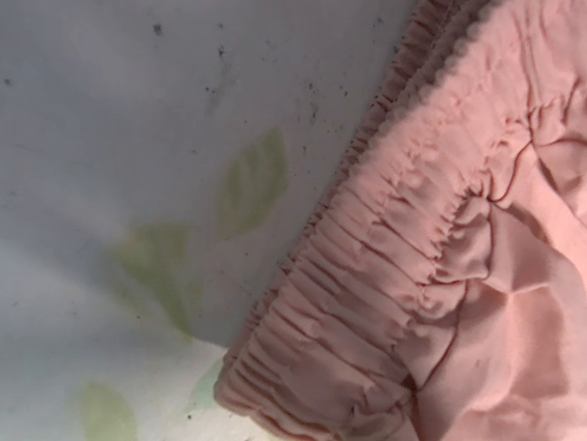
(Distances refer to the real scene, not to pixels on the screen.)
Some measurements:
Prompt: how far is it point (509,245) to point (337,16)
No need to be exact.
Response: 83 millimetres

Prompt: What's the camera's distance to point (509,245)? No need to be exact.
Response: 126 millimetres

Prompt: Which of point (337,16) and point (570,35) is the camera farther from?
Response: Point (337,16)

